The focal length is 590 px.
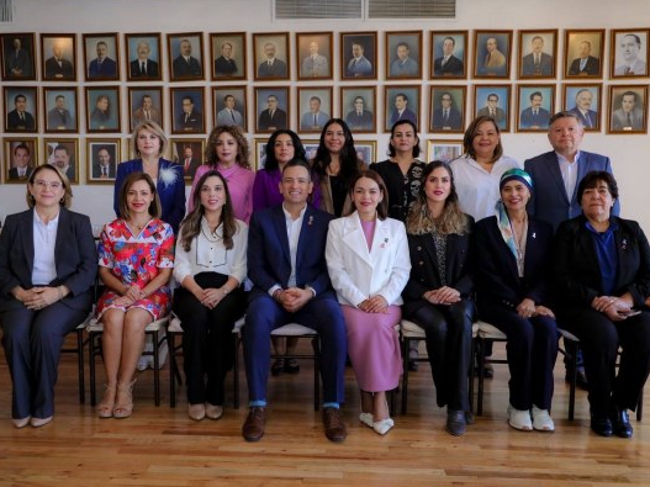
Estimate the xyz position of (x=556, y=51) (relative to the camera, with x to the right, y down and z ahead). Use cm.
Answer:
(216, -179, 550)

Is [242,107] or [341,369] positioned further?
[242,107]

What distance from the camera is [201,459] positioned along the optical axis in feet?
8.89

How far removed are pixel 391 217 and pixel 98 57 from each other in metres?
3.64

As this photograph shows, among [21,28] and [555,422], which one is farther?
[21,28]

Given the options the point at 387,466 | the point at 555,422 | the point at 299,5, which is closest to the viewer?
the point at 387,466

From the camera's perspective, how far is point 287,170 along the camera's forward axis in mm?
3398

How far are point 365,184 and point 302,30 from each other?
284cm

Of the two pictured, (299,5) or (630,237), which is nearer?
(630,237)

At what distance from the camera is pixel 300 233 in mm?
3408

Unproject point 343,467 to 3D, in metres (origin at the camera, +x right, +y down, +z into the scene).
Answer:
(0.08, 1.01, 2.63)

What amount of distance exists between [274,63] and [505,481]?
14.1 feet

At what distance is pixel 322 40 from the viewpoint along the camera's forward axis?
18.3ft

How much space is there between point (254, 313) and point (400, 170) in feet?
4.56

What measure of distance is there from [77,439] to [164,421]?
444 mm

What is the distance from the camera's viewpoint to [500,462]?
2.71 metres

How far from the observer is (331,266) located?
3.33 meters

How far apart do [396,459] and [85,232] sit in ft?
6.99

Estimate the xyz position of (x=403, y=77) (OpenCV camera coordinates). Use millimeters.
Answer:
(750, -1583, 5578)

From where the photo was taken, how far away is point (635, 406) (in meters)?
3.09

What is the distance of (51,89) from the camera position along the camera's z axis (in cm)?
571

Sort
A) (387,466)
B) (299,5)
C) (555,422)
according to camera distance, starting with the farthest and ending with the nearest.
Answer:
(299,5) > (555,422) > (387,466)

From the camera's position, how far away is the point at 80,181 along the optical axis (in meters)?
5.81
